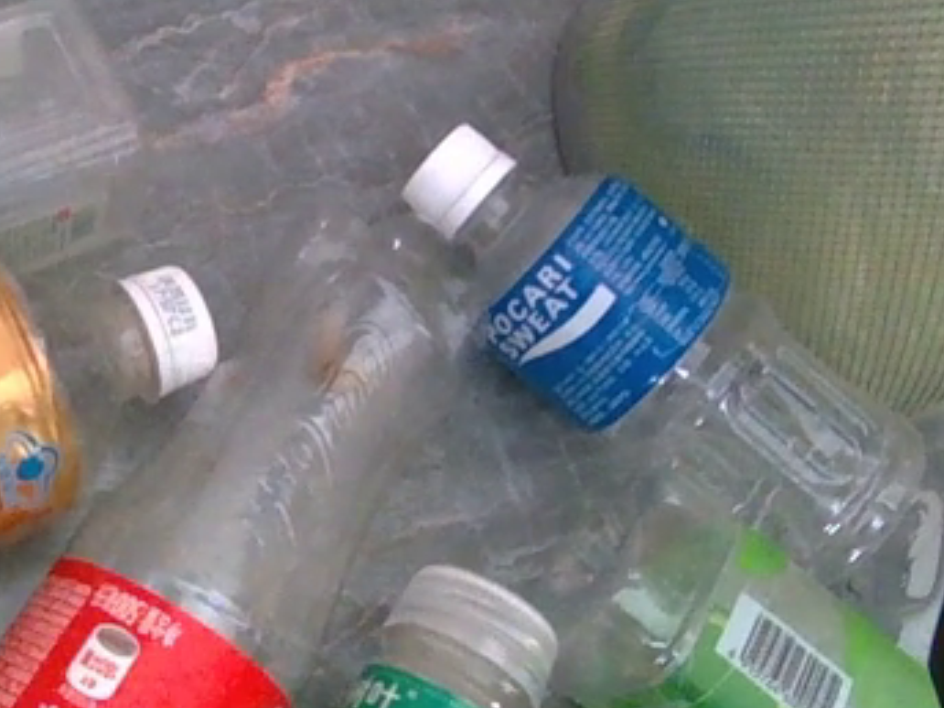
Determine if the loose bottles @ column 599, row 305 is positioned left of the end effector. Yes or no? No
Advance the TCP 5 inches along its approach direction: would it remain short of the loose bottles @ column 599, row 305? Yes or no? Yes
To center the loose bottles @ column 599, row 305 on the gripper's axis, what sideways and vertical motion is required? Right 2.1 inches and down 2.9 inches
